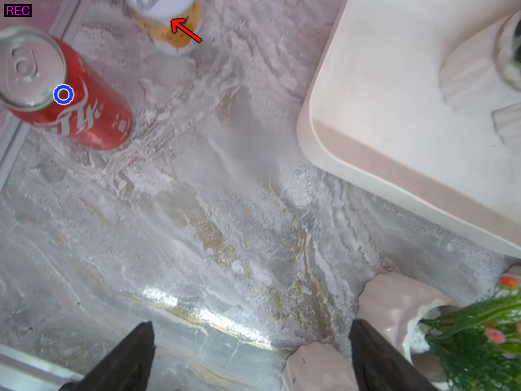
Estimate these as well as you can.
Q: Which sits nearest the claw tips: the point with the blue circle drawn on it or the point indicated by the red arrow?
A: point with the blue circle drawn on it
